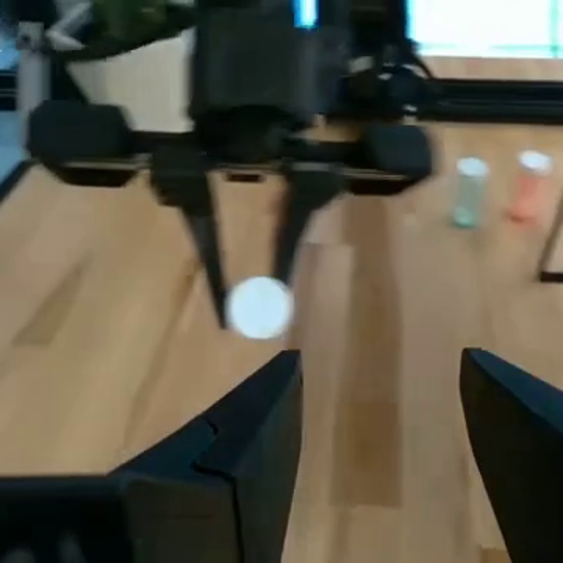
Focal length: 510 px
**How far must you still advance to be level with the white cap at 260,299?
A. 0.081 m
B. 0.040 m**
A.

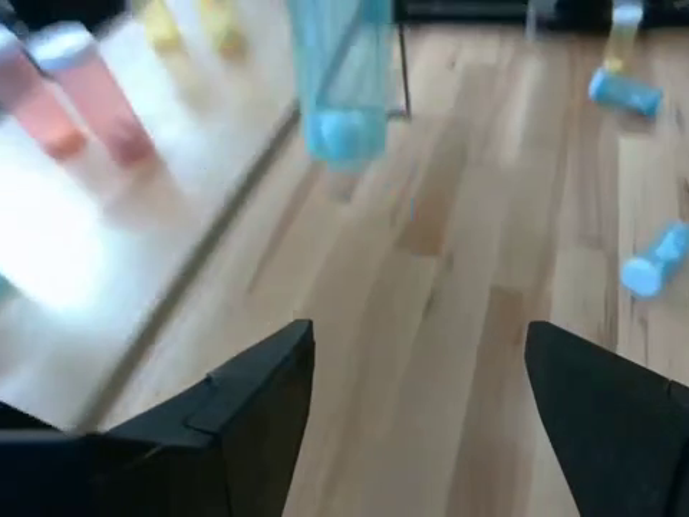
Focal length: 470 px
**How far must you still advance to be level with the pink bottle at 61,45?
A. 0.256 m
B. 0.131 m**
B.

